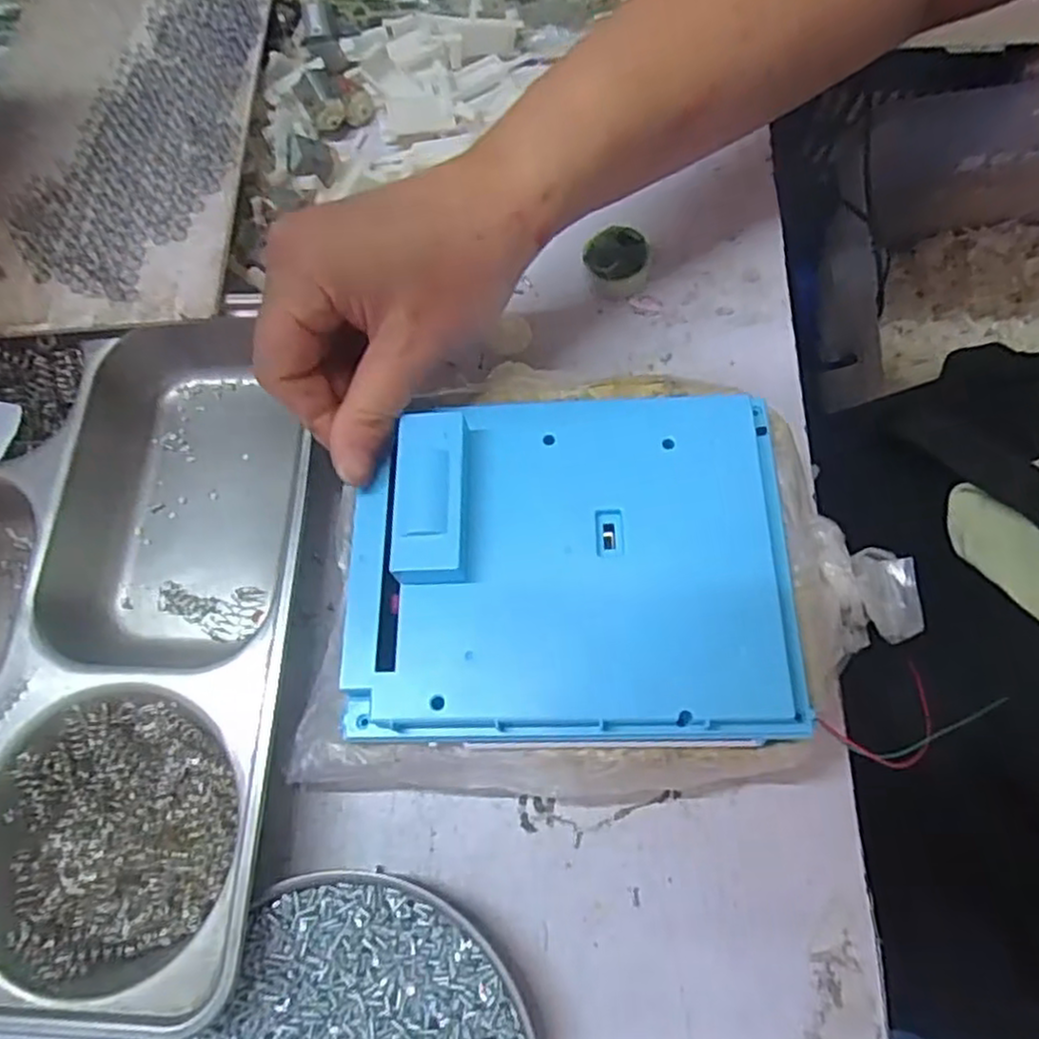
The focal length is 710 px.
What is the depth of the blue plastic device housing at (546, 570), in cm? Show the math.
Edge pixels: (347, 570), (792, 570)
Physical span ≈ 15.8 cm
Span in pixels = 792 - 347 = 445 px
Distance from the camera = focal length · physical span / span in pixels = 710 · 15.8 / 445 = 25.2 cm
